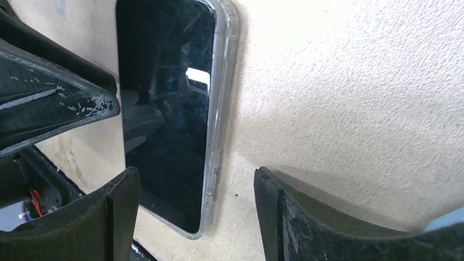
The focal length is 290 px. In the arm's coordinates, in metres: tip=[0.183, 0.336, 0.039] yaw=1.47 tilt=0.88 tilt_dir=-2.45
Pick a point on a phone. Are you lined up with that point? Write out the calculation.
Phone: at (177, 28)
Going straight down, the gripper lands at: (228, 158)
Error right in the image ≈ -0.021 m
Error up in the image ≈ 0.072 m
Image right, in the arm's axes = (cos(yaw), sin(yaw)) = (cos(1.47), sin(1.47)) = (0.101, 0.995)
Image up, in the arm's axes = (-sin(yaw), cos(yaw)) = (-0.995, 0.101)
Move = error right · image right + error up · image up = -0.021 · (0.101, 0.995) + 0.072 · (-0.995, 0.101) = (-0.074, -0.014) m
Goal = tip + move = (0.183, 0.336) + (-0.074, -0.014) = (0.109, 0.322) m
Distance to move = √((-0.074)² + (-0.014)²) = 0.075 m
Lined up (within 0.02 m)? 0.075 ≥ 0.02, so no
